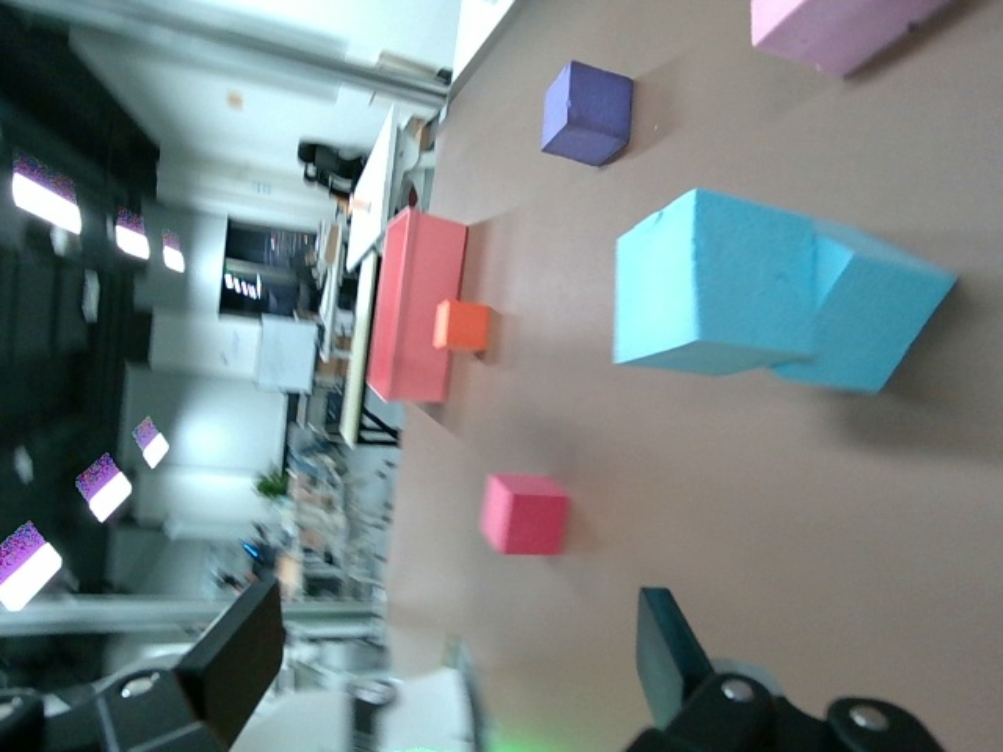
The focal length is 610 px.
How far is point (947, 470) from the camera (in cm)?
24.8
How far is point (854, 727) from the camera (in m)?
0.093
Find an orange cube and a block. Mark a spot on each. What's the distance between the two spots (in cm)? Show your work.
Orange cube: pixel (461, 321), depth ≈ 85.1 cm
Block: pixel (590, 101), depth ≈ 52.4 cm
Gap in the image plane ≈ 21.0 cm
Depth gap = 85.1 - 52.4 = 32.7 cm
Distance = √(gap in the image plane² + depth gap²) = √(21.0² + 32.7²) = 38.9 cm
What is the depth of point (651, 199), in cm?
49.3
